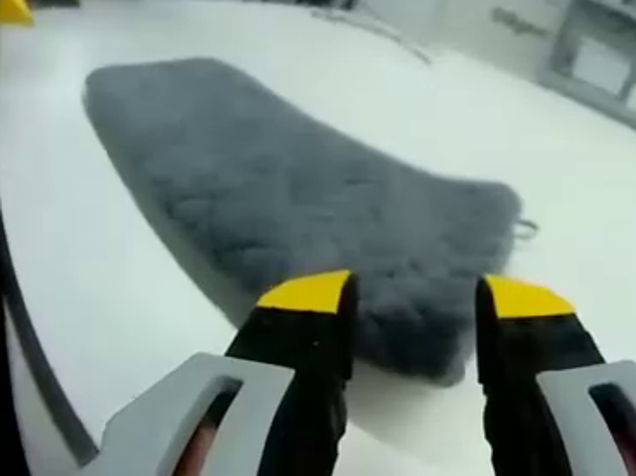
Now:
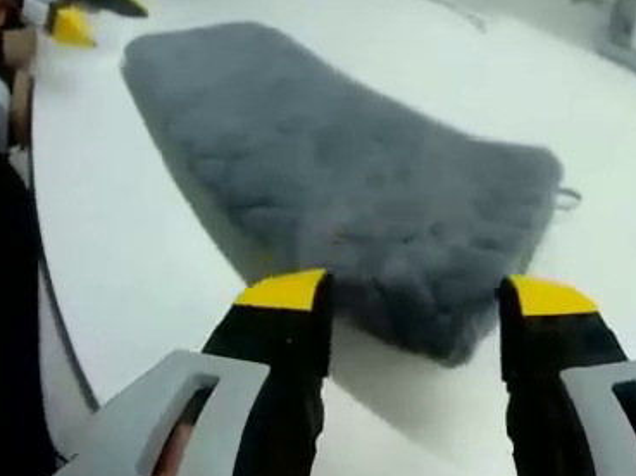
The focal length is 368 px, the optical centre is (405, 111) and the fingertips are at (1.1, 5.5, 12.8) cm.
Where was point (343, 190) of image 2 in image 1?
[321, 228]
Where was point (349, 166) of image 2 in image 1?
[322, 205]
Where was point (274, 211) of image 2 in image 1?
[263, 251]
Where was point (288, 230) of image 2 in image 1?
[279, 270]
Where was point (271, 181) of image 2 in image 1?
[252, 220]
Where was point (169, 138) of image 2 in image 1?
[139, 176]
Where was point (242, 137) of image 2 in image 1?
[213, 176]
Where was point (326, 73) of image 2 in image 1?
[287, 111]
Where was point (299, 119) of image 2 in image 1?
[268, 158]
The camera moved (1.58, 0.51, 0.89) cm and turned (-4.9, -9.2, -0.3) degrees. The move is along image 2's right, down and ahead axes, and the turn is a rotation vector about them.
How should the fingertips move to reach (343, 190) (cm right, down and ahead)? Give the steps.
Match in image 1: (321, 228)
Lens distortion: too large to triangulate
Depth by eye ≈ 16.8 cm
Right of the camera = (x - centre x) * depth / focal length = (343 - 405) * 16.8 / 368 = -2.8 cm
Down from the camera = (y - centre y) * depth / focal length = (190 - 111) * 16.8 / 368 = 3.6 cm
From the fingertips = (right, down, depth) - fingertips = (-2.8, 3.6, 16.8) - (1.1, 5.5, 12.8) = (-3.9, -1.9, 4.0) cm
Between the fingers? no
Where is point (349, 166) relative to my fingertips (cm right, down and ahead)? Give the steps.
Match in image 1: (322, 205)
Lens distortion: small
With the camera's turn undone = (322, 205) rotated by (4.9, 9.2, 0.3) degrees = (383, 170)
Shift in x = 383 - 349 = 34 px
Pixels from centre = 383 - 405 = -22 px
Depth = (focal length * move right - pixels from centre * move ahead) / shift = (368 * 1.58 - (-22) * 0.89) / 34 = (581.44 - (-19.58)) / 34 = 601.02 / 34 = 17.7 cm
Right of the camera = (x - centre x) * depth / focal length = (349 - 405) * 17.7 / 368 = -2.7 cm
Down from the camera = (y - centre y) * depth / focal length = (166 - 111) * 17.7 / 368 = 2.6 cm
From the fingertips = (right, down, depth) - fingertips = (-2.7, 2.6, 17.7) - (1.1, 5.5, 12.8) = (-3.8, -2.9, 4.9) cm
Between the fingers? no
